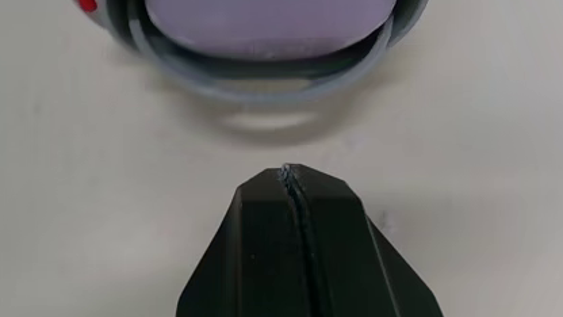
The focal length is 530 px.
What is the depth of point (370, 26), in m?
0.088
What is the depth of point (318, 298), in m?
0.061
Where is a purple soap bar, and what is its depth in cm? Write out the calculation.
Location: (271, 2)
Opposite edges: (146, 6), (393, 6)
Apparent size = 393 − 146 = 247 px
Physical size ≈ 4.1 cm
Distance = focal length × physical size / apparent size = 530 × 4.1 / 247 = 8.8 cm
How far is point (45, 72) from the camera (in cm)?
11.7
